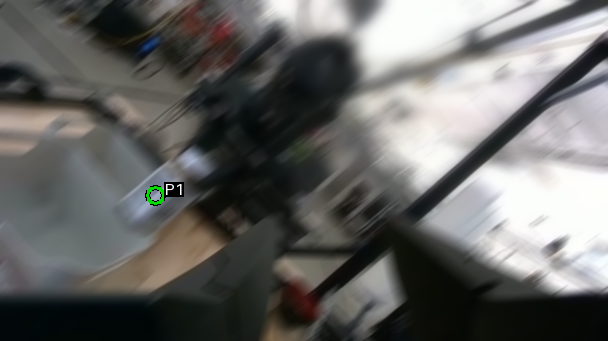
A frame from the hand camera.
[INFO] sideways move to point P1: Left 0.185 m.
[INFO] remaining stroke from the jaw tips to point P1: 0.226 m.
